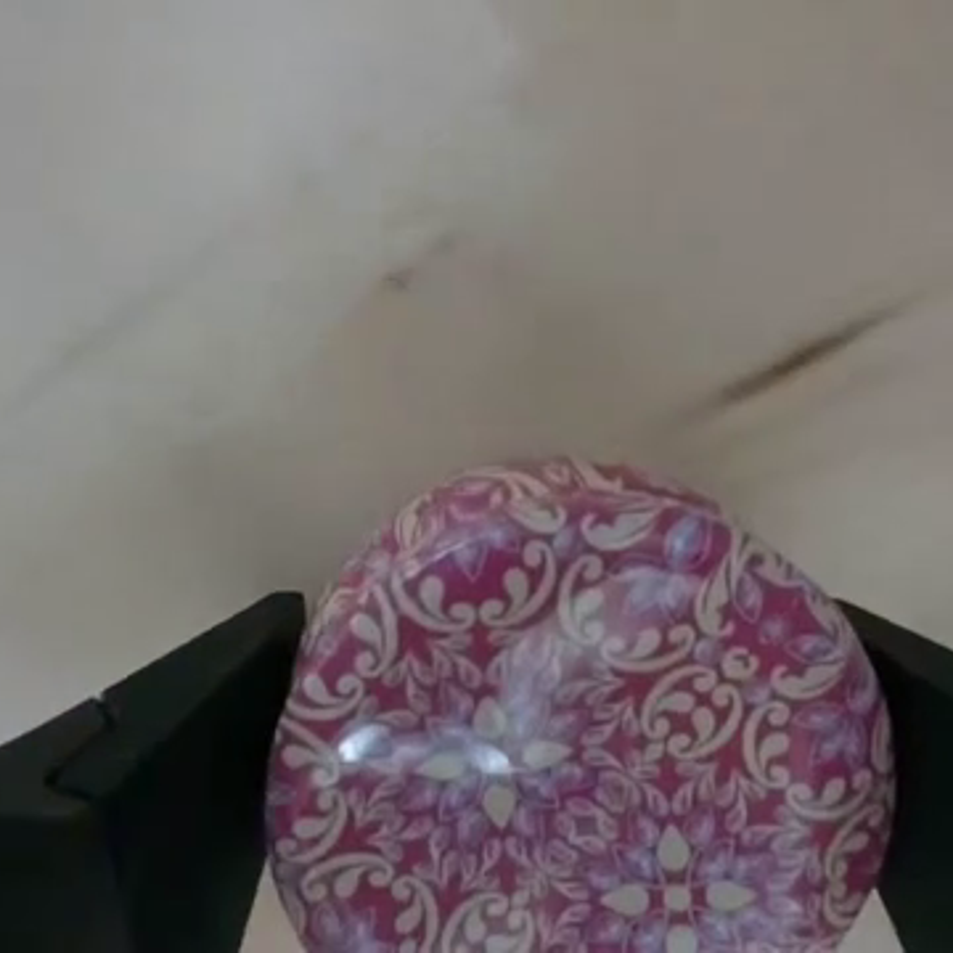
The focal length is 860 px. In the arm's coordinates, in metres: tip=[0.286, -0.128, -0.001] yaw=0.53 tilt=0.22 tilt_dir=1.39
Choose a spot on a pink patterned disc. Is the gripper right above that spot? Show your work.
Pink patterned disc: pixel (581, 755)
Spot straight below the gripper: (553, 634)
Error right in the picture ~ -0.004 m
Error up in the picture ~ 0.000 m
Picture right, in the arm's axes = (cos(yaw), sin(yaw)) = (cos(0.53), sin(0.53)) = (0.863, 0.506)
Picture up, in the arm's axes = (-sin(yaw), cos(yaw)) = (-0.506, 0.863)
Move = error right * picture right + error up * picture up = -0.004 * (0.863, 0.506) + 0.000 * (-0.506, 0.863) = (-0.003, -0.002) m
New position = tip + move = (0.286, -0.128) + (-0.003, -0.002) = (0.283, -0.130) m
Distance to move = sqrt((-0.003)**2 + (-0.002)**2) = 0.004 m
Lined up (within 0.02 m)? 0.004 < 0.02, so yes
